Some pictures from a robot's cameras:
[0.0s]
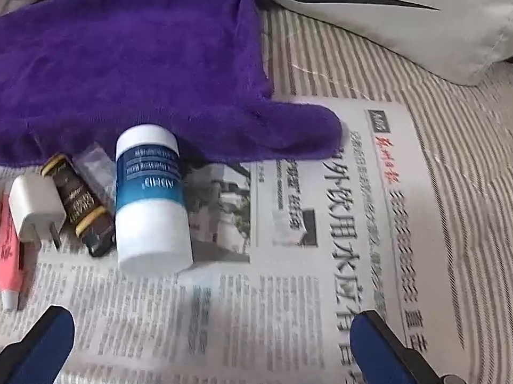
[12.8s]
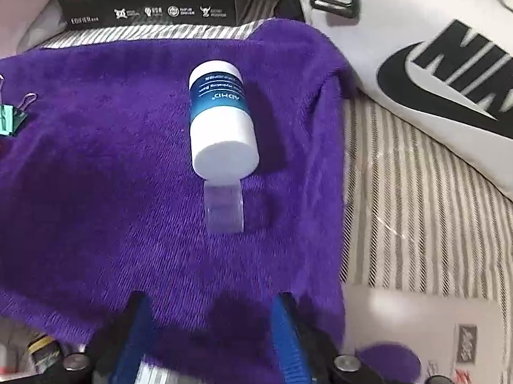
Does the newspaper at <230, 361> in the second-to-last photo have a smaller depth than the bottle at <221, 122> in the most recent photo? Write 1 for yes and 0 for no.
1

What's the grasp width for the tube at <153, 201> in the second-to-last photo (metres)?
0.034

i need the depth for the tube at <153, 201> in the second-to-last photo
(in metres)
0.150

